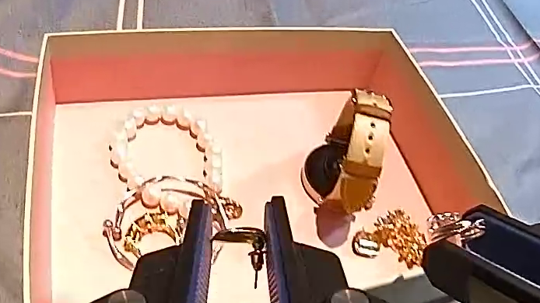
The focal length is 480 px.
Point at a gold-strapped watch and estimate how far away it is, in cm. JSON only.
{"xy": [343, 170], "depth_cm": 19.9}
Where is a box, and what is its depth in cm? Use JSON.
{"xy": [270, 93], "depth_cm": 28.3}
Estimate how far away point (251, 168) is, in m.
0.243
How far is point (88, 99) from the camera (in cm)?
25.4
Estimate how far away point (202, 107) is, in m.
0.268
